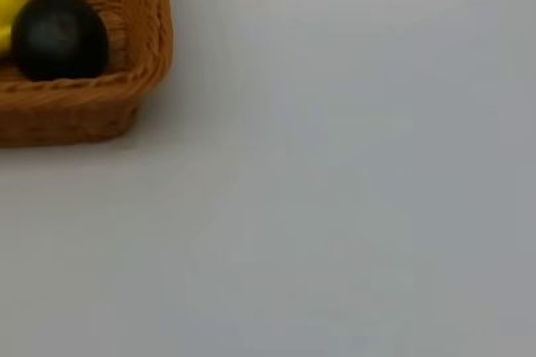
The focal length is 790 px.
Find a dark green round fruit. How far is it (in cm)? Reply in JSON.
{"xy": [60, 37], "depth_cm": 51.1}
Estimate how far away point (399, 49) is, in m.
0.60
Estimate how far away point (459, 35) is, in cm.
61.2
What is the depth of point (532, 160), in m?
0.52
